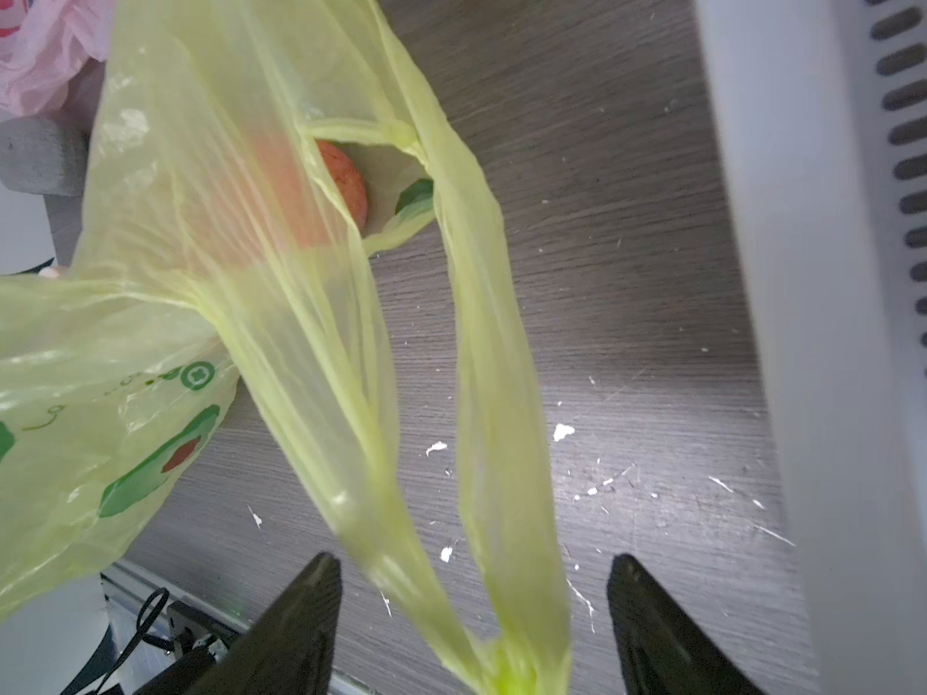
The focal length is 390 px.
Query: To center the bag @ (222, 230) on the gripper's axis, what sideways and vertical motion is required in m?
Result: Relative to where the gripper currently aims, the bag @ (222, 230) lies 0.072m left and 0.068m up.
Query: How far does the bag @ (222, 230) lie from the point of view of this shot in m?
Result: The camera sees the bag @ (222, 230) at a depth of 0.105m.
